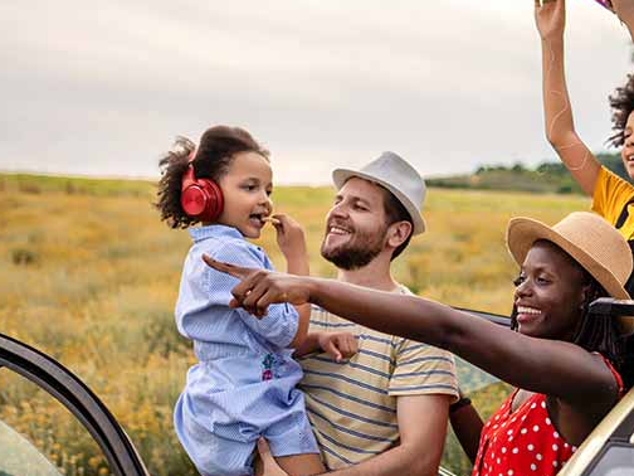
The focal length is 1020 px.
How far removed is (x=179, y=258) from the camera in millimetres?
20991

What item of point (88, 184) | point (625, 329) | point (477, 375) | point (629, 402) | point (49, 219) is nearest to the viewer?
point (629, 402)

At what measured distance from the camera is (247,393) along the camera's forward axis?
2.57 metres

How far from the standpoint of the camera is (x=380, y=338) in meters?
2.65

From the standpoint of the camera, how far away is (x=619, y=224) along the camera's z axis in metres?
3.44

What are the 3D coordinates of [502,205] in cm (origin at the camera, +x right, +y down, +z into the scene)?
(707, -123, 3845)

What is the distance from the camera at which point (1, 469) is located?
2.56 metres

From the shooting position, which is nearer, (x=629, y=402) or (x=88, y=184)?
(x=629, y=402)

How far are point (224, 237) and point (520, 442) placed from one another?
3.37ft

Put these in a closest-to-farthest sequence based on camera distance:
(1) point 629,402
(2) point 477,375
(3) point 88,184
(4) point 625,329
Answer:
(1) point 629,402, (4) point 625,329, (2) point 477,375, (3) point 88,184

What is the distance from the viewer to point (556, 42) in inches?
140

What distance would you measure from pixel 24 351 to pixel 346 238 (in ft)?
3.11

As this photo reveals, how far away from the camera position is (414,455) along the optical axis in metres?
2.48

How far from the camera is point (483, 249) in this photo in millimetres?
24668

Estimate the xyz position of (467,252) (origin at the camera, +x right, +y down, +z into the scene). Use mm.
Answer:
(3577, 345, 24100)

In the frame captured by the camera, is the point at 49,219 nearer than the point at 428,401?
No

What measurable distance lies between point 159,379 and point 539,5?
18.5 feet

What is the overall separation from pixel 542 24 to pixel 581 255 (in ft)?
5.11

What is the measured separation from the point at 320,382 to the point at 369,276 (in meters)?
0.35

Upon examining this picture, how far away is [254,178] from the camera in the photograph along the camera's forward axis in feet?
9.43

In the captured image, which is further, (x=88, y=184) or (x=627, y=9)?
(x=88, y=184)

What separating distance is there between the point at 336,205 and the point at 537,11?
3.89ft

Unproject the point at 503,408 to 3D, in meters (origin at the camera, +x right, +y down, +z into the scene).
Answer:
(0.44, 0.41, 2.39)
